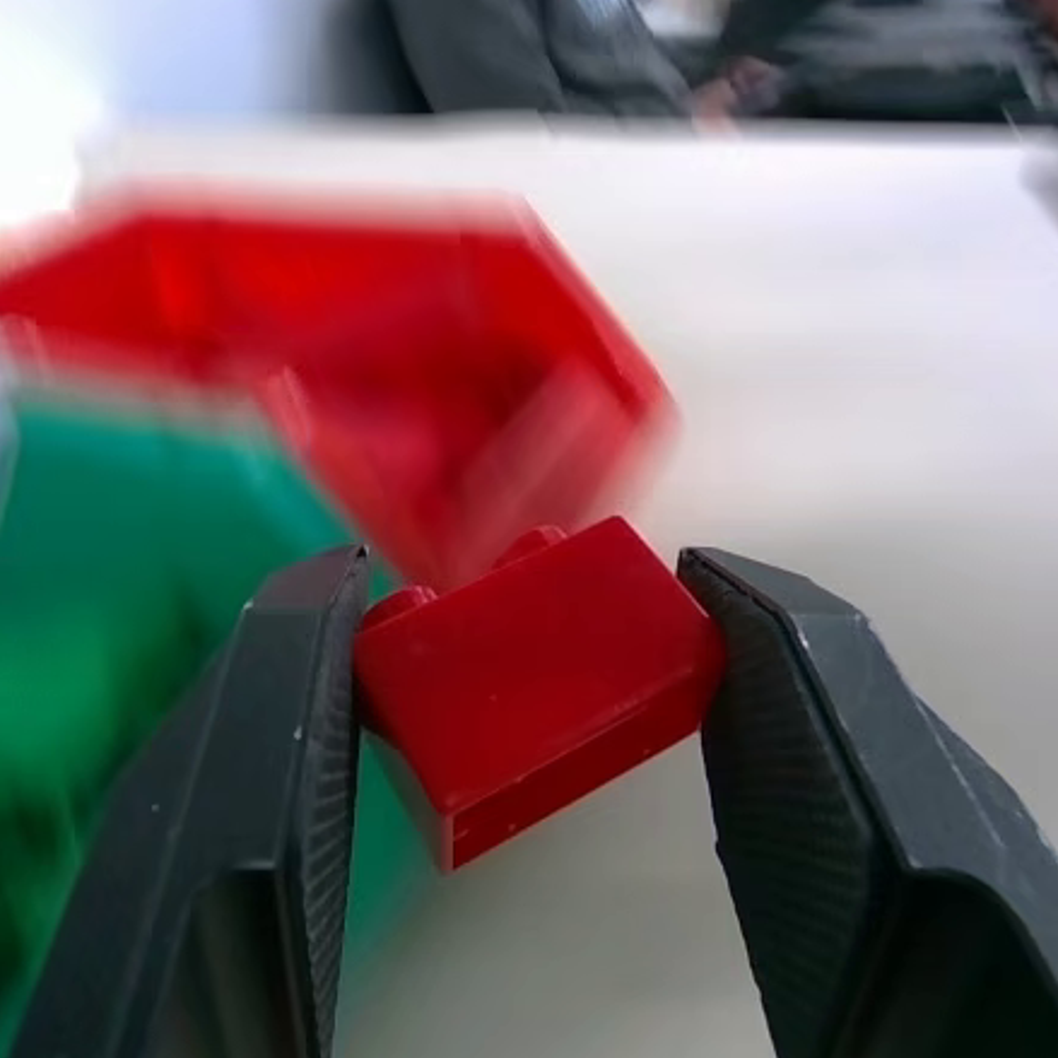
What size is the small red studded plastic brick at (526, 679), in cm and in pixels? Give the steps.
Real size ≈ 3.1 cm
Opposite edges: (393, 747), (689, 597)
Size in pixels = √((689 - 393)² + (747 - 597)²) = 332 px
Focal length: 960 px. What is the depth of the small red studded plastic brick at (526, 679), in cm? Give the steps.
Distance = focal length × real size / size in pixels = 960 × 3.1 / 332 = 9.0 cm
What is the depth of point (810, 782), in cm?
6.6
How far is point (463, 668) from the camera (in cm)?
8.7
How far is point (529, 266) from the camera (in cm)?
26.9
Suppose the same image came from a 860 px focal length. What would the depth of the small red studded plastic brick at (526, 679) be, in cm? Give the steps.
Distance = focal length × real size / size in pixels = 860 × 3.1 / 332 = 8.0 cm
